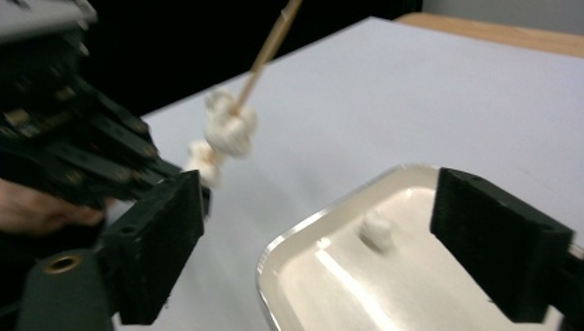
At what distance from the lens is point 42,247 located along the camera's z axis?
0.713 ft

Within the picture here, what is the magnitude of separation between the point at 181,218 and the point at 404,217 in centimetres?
16.6

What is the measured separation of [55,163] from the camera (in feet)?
0.503

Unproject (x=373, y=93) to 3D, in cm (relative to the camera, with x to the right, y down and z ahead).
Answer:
(9.5, -8.3, 34.3)

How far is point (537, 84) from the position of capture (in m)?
0.282

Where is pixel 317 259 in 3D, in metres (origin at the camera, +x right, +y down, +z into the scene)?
(0.017, 0.063, 0.199)

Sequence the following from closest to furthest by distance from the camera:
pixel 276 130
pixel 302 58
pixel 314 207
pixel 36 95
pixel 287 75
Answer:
pixel 36 95, pixel 314 207, pixel 276 130, pixel 287 75, pixel 302 58

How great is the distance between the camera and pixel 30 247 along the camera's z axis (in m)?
0.213

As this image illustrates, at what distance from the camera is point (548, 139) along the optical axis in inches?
9.04

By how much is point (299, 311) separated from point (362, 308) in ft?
0.121

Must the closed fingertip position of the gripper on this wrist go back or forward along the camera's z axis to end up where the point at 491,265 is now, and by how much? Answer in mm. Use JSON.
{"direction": "back", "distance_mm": 39}

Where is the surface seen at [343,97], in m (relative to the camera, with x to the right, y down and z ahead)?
(0.061, -0.080, 0.352)

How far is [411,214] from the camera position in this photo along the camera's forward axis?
0.680 feet

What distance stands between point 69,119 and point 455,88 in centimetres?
33.4

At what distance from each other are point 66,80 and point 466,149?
282mm

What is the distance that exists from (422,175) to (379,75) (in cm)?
19.5

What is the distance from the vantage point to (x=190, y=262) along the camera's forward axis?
8.86 inches

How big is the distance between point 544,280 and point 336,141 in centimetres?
23.5

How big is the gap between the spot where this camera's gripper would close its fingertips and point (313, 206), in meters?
0.128

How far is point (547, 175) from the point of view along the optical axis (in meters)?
0.206

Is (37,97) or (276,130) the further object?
(276,130)

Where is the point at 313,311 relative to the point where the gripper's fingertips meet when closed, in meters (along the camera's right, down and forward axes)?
(0.004, 0.079, 0.062)

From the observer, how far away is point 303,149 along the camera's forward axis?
29.6cm

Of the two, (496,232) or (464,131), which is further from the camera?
(464,131)

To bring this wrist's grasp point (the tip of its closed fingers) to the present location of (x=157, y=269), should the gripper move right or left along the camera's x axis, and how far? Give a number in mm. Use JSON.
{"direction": "left", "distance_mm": 41}

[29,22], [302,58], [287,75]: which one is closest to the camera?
[29,22]

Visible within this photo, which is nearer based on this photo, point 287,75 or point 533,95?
point 533,95
